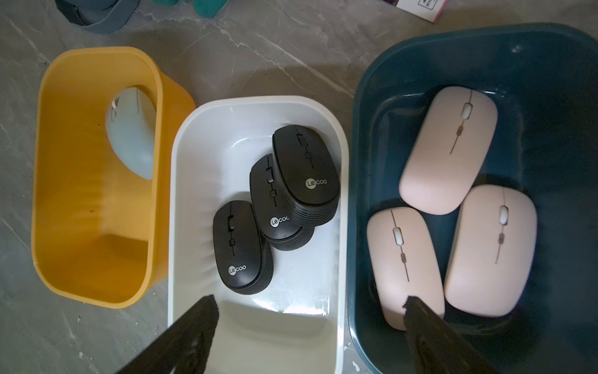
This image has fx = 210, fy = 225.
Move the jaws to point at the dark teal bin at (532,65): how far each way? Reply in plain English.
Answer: The sideways and vertical offset from the gripper's axis to the dark teal bin at (532,65) is 172 mm to the right and 94 mm up.
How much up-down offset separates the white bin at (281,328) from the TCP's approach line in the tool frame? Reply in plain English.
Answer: Viewed through the wrist-mounted camera, the white bin at (281,328) is displaced vertically from the gripper's boresight by 156 mm down.
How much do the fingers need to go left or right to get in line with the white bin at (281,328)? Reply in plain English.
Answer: Lining my fingers up with the white bin at (281,328) takes a sideways move of 25 mm to the left.
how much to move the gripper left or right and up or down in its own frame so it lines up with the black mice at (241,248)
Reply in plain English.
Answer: Aligning the claw with the black mice at (241,248) in the end effector's frame takes 65 mm to the left and 64 mm down.
